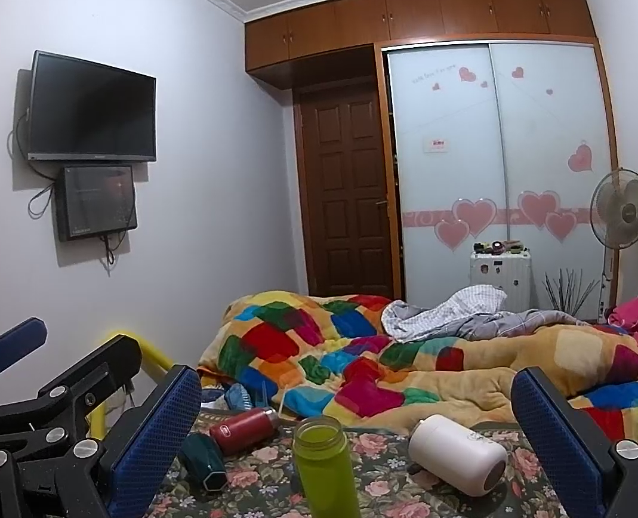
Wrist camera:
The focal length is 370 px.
Point to the dark teal cup, then give the depth in meters. Not visible? Then just say "can't see it". -> column 205, row 461, 0.49 metres
Is the surface at column 483, row 393 nearer to the camera than the red cup, or the other way round? Not visible? Then just say "can't see it". -> the red cup
